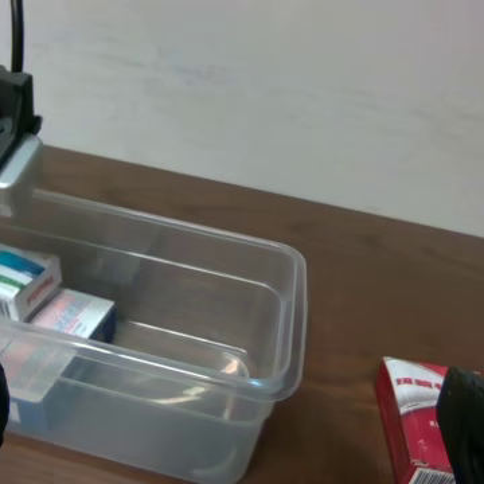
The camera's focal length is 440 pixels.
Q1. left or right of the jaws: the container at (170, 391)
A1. Left.

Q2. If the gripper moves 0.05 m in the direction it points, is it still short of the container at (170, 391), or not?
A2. Yes.

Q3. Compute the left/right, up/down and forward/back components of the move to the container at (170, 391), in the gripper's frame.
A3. Left: 0.026 m, then down: 0.084 m, then forward: 0.090 m.

